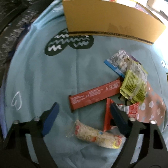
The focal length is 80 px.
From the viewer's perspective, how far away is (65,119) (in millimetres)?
147

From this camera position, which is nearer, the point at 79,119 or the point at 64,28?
the point at 79,119

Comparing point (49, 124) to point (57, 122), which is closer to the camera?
point (49, 124)

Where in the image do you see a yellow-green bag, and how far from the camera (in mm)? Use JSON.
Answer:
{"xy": [134, 84], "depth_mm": 138}

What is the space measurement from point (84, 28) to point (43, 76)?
16.9 centimetres

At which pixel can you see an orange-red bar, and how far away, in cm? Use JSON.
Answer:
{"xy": [94, 94], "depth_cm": 14.8}

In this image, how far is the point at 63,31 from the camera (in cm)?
22.2

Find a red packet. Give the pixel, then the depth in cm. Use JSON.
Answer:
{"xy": [109, 119], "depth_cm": 13.2}

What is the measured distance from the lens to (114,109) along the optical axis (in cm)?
9.9

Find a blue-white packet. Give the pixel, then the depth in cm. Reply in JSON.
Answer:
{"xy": [119, 61], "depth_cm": 16.8}

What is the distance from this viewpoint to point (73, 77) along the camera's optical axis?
0.17 metres

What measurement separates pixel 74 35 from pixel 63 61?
9.9 cm

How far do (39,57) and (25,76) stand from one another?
67 millimetres

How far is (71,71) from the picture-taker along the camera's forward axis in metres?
0.18

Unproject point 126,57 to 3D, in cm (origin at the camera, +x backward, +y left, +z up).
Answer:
(-17.0, -10.5, 6.5)

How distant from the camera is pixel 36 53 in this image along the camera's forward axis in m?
0.20

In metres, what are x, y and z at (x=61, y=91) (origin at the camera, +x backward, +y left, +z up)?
(-0.165, 0.049, -0.016)

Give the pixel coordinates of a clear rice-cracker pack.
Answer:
[98, 135]

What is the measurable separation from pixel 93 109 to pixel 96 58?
0.390 feet

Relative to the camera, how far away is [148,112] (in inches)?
5.56

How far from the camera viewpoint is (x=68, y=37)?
21.3cm
